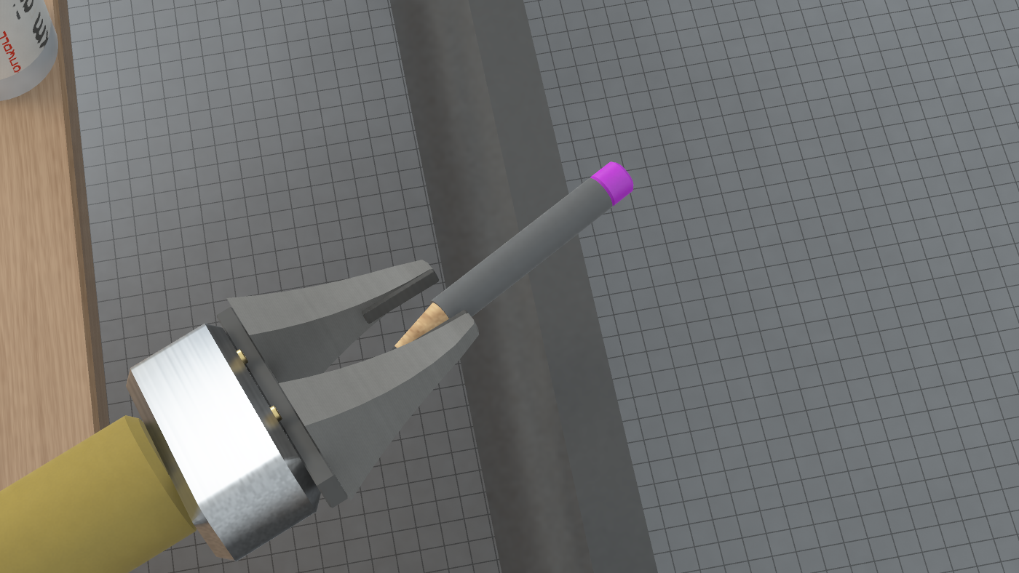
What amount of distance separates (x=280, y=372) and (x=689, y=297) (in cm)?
87.2

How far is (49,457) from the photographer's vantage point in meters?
0.749

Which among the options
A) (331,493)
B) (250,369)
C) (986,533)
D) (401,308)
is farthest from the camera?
(401,308)

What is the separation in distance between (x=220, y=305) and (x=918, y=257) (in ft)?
1.738

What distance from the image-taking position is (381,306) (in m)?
0.609

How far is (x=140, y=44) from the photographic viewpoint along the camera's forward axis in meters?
1.572

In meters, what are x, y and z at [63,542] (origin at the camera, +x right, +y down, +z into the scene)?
(-0.130, 0.075, 0.565)

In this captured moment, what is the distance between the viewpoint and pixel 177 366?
0.606m

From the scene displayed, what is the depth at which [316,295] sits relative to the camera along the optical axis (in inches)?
24.23

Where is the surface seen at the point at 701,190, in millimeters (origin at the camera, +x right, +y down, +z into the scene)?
(149, -75, 1498)

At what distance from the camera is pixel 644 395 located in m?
1.418

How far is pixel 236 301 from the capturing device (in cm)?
61.4

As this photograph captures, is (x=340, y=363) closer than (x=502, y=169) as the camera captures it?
No

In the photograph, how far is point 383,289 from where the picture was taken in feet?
2.008

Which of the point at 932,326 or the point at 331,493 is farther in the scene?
the point at 932,326

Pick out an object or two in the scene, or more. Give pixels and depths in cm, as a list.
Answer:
- marker (526, 249): 60.0 cm

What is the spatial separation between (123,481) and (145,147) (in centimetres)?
98.8

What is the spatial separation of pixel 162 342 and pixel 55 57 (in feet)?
2.068
